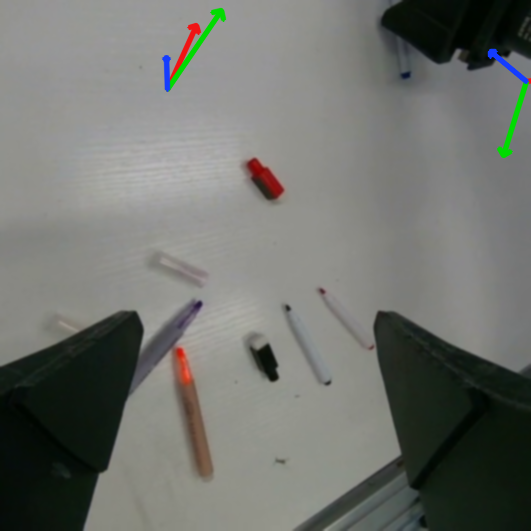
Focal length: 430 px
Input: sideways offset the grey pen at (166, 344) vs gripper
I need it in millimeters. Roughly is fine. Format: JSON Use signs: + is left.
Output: {"left_mm": 68}
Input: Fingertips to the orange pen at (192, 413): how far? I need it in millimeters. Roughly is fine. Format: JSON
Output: {"value_mm": 195}
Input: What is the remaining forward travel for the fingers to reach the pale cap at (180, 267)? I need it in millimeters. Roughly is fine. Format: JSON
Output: {"value_mm": 112}
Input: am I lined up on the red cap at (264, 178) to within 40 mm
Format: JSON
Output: {"value": false}
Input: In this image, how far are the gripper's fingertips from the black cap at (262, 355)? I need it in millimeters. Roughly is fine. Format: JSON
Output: {"value_mm": 200}
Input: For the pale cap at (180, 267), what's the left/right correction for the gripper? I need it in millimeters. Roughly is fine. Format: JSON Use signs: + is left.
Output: {"left_mm": 58}
